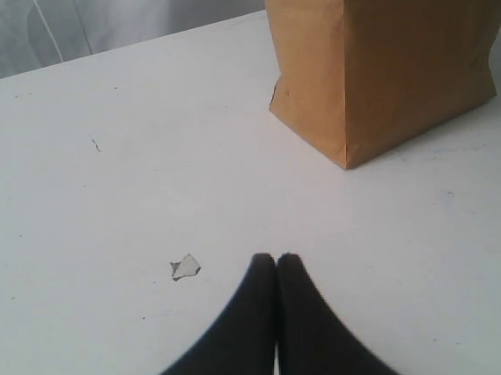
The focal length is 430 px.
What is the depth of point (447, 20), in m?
0.363
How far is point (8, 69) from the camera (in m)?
0.700
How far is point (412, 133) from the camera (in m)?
0.420
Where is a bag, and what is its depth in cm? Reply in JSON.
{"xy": [386, 57], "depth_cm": 35.2}
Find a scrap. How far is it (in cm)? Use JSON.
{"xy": [185, 265], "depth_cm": 32.3}
